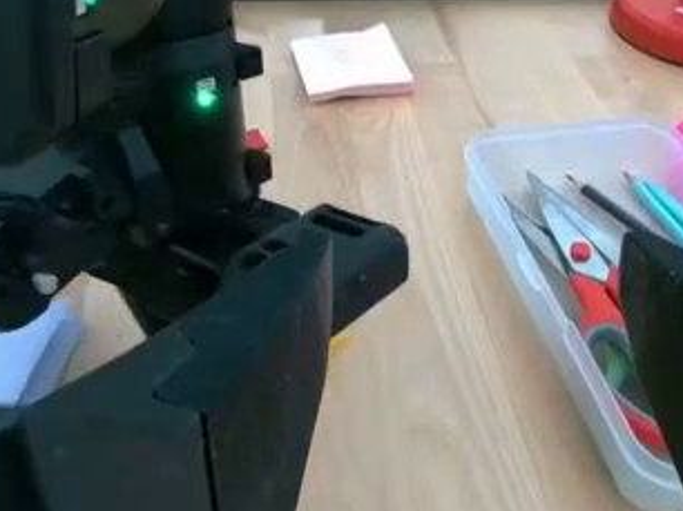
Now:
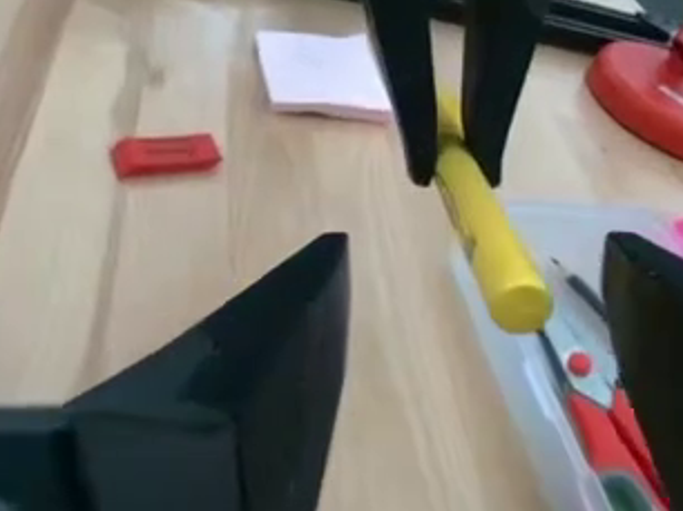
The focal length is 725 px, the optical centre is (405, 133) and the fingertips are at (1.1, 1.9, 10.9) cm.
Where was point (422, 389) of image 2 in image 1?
[445, 291]
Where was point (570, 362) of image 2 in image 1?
[571, 250]
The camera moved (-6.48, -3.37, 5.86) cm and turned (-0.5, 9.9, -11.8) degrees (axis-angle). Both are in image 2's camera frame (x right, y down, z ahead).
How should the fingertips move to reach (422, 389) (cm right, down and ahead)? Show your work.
Same point in image 1: (445, 291)
Lens distortion: small
Without the rotation = (445, 291) rotated by (0.5, -9.9, 11.8) degrees = (287, 278)
Shift in x = 287 - 422 = -135 px
Pixels from centre = 287 - 405 = -118 px
Depth = (focal length * move right - pixels from centre * move ahead) / shift = (725 * (-6.48) - (-118) * 5.86) / (-135) = (-4698 - (-691.48)) / (-135) = -4006.52 / (-135) = 29.7 cm
Right of the camera = (x - centre x) * depth / focal length = (422 - 405) * 29.7 / 725 = 0.7 cm
Down from the camera = (y - centre y) * depth / focal length = (389 - 133) * 29.7 / 725 = 10.5 cm
From the fingertips = (right, down, depth) - fingertips = (0.7, 10.5, 29.7) - (1.1, 1.9, 10.9) = (-0.4, 8.6, 18.8) cm
If I closed now, would that point be between the fingertips? no
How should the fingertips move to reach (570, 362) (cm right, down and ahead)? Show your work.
Same point in image 1: (571, 250)
Lens distortion: small
Without the rotation = (571, 250) rotated by (0.5, -9.9, 11.8) degrees = (418, 259)
Shift in x = 418 - 570 = -152 px
Pixels from centre = 418 - 405 = 13 px
Depth = (focal length * move right - pixels from centre * move ahead) / shift = (725 * (-6.48) - 13 * 5.86) / (-152) = (-4698 - 76.18) / (-152) = -4774.18 / (-152) = 31.4 cm
Right of the camera = (x - centre x) * depth / focal length = (570 - 405) * 31.4 / 725 = 7.1 cm
Down from the camera = (y - centre y) * depth / focal length = (362 - 133) * 31.4 / 725 = 9.9 cm
From the fingertips = (right, down, depth) - fingertips = (7.1, 9.9, 31.4) - (1.1, 1.9, 10.9) = (6.0, 8.0, 20.5) cm
If I closed now, would that point be between the fingertips? no
